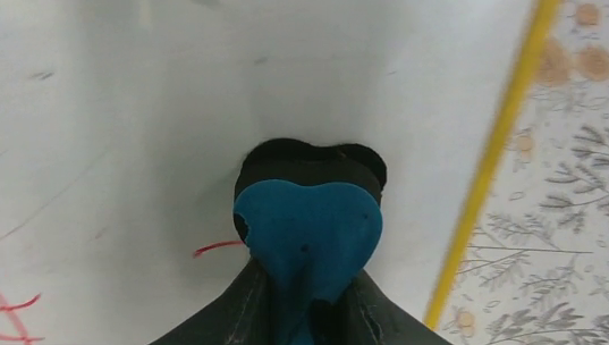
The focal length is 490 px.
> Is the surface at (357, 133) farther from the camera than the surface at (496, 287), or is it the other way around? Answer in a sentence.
The surface at (496, 287) is the farther one.
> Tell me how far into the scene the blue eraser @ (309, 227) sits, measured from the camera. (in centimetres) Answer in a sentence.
I'd say 12 centimetres.
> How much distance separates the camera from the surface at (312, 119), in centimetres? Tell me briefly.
Somewhere near 12 centimetres.
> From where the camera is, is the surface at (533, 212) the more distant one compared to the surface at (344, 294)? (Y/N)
Y
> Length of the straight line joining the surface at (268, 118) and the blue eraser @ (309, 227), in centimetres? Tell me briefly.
About 3 centimetres apart.
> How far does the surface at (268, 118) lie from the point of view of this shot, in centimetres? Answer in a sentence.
The surface at (268, 118) sits about 12 centimetres away.
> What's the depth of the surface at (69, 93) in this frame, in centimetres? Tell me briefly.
Depth: 11 centimetres.
